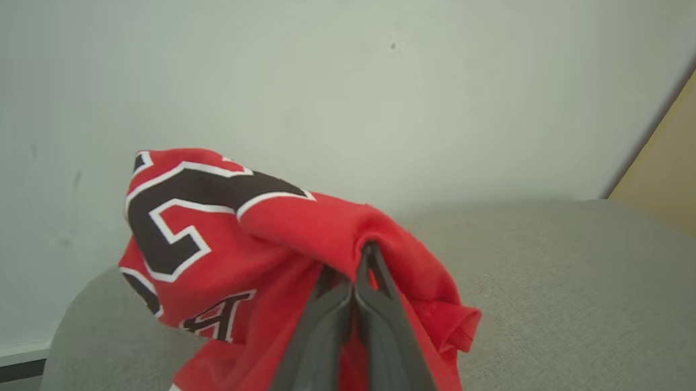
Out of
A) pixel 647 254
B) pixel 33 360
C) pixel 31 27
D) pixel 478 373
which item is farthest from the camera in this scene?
pixel 33 360

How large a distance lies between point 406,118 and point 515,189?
1.026 feet

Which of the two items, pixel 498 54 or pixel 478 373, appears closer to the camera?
pixel 478 373

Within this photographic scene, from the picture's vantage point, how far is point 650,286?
0.313m

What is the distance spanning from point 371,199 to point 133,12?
35.8 centimetres

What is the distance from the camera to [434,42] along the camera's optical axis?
428 millimetres

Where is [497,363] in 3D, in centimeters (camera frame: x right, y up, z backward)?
(10.5, -11.8, -20.8)

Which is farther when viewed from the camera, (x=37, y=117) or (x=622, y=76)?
(x=622, y=76)

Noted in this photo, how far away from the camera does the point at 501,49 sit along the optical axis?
18.25 inches

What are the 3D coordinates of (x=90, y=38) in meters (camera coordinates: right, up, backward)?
(-0.237, 0.145, -0.319)

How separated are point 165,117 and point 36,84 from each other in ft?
0.369

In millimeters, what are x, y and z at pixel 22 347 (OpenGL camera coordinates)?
(-474, -217, -441)

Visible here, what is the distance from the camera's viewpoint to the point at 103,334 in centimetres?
21.9

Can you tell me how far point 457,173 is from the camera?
0.561m

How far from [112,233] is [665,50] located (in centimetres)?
95.2

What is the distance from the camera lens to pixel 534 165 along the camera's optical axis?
0.614 m

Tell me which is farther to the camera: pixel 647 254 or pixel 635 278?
pixel 647 254

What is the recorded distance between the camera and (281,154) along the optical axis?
17.37 inches

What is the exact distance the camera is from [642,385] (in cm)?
20.6

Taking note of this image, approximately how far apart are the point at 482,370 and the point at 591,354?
0.101 meters

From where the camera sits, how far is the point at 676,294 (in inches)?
12.13

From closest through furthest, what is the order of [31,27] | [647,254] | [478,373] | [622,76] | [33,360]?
[478,373] → [31,27] → [647,254] → [33,360] → [622,76]

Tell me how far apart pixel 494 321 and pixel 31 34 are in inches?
18.54
